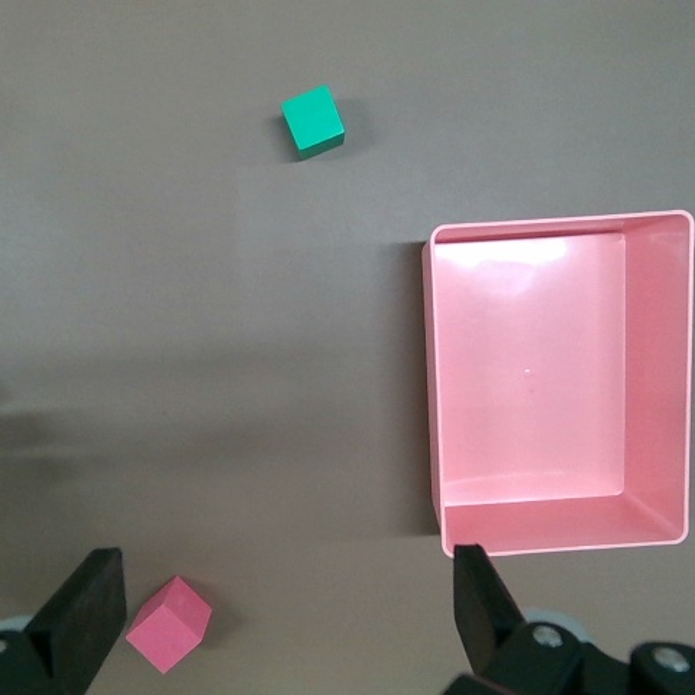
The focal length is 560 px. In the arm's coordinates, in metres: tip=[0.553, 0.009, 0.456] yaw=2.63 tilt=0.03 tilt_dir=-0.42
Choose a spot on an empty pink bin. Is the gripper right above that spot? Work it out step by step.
Empty pink bin: pixel (432, 377)
Going straight down, the gripper lands at: (323, 354)
Offset right in the picture ≈ 0.113 m
Offset up in the picture ≈ -0.020 m
Picture right, in the arm's axes = (cos(yaw), sin(yaw)) = (cos(2.63), sin(2.63)) = (-0.872, 0.490)
Picture up, in the arm's axes = (-sin(yaw), cos(yaw)) = (-0.490, -0.872)
Move = offset right × picture right + offset up × picture up = 0.113 × (-0.872, 0.490) + (-0.020) × (-0.490, -0.872) = (-0.089, 0.073) m
Goal = tip + move = (0.553, 0.009) + (-0.089, 0.073) = (0.464, 0.082) m
Length of the move = √((-0.089)² + 0.073²) = 0.115 m
Lined up (within 0.02 m)? 0.115 ≥ 0.02, so no
